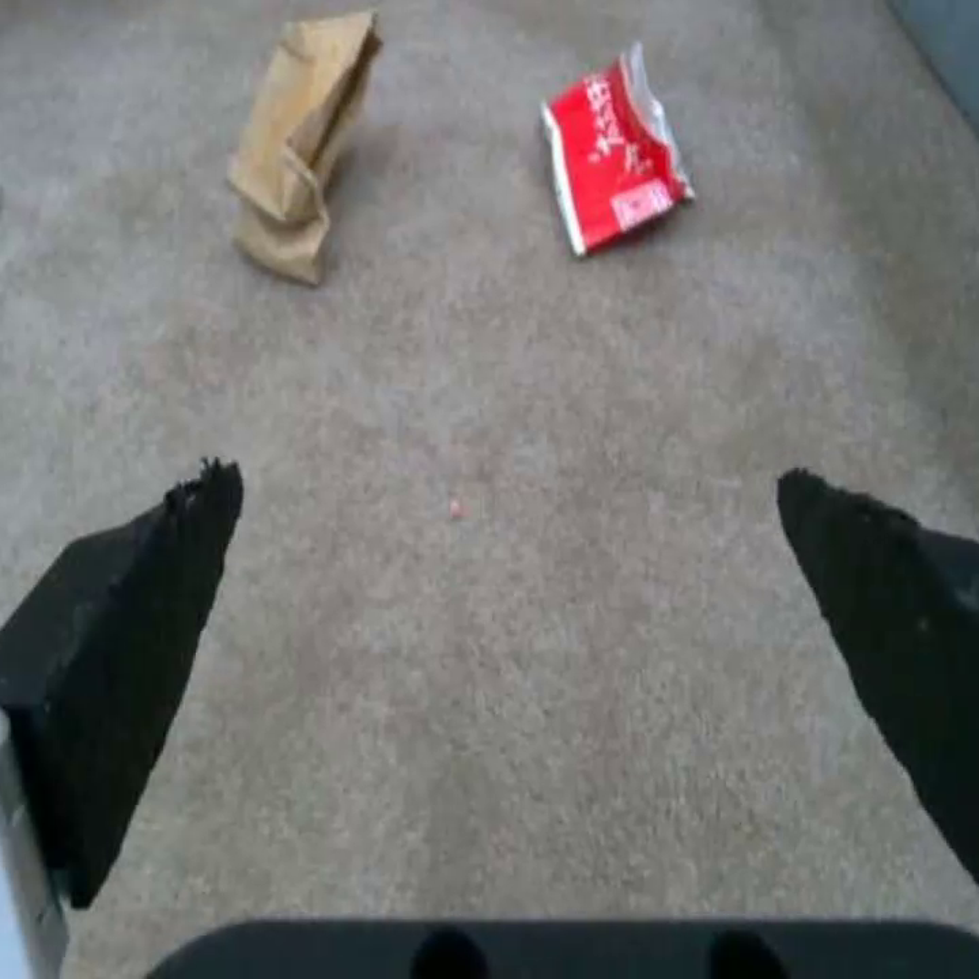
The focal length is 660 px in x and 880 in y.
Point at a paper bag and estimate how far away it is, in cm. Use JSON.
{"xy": [314, 86], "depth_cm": 47.3}
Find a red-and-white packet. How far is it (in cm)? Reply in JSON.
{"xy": [617, 167], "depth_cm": 49.3}
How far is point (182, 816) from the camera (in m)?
0.282
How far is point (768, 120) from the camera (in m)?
0.558
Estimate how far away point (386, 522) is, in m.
0.359
